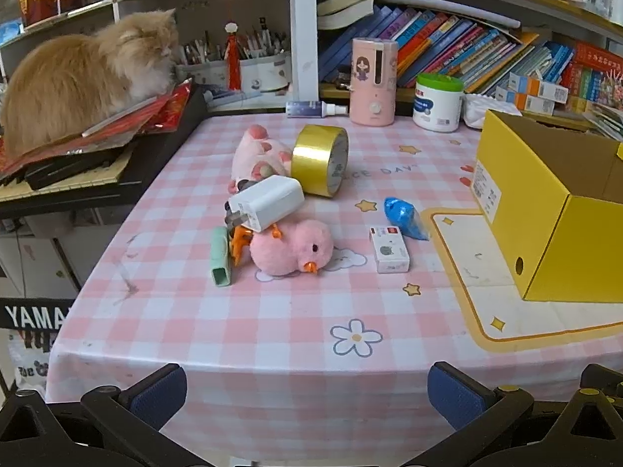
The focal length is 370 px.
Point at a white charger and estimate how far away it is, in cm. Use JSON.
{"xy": [265, 203], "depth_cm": 29.9}
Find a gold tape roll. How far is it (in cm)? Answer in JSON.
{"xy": [320, 160], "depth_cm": 39.4}
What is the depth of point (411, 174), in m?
0.498
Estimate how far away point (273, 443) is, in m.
0.318
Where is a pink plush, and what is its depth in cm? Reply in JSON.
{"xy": [257, 157], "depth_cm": 39.1}
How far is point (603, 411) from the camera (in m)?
0.068
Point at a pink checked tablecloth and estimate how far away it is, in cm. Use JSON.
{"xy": [257, 326], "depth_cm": 29.9}
